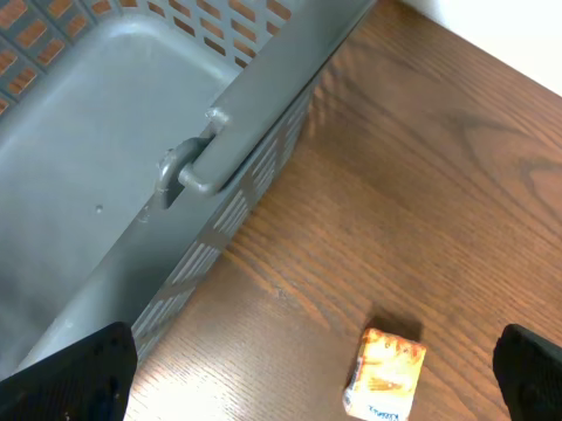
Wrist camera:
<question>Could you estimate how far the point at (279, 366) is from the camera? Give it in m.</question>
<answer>Roughly 0.353 m</answer>
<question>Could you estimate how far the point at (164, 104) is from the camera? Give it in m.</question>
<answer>Roughly 0.399 m</answer>
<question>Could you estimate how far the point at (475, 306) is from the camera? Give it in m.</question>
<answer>Roughly 0.358 m</answer>
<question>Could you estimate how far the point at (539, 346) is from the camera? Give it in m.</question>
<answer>Roughly 0.075 m</answer>
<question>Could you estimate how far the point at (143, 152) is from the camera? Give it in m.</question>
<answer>Roughly 0.388 m</answer>
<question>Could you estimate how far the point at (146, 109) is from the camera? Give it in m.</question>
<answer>Roughly 0.398 m</answer>
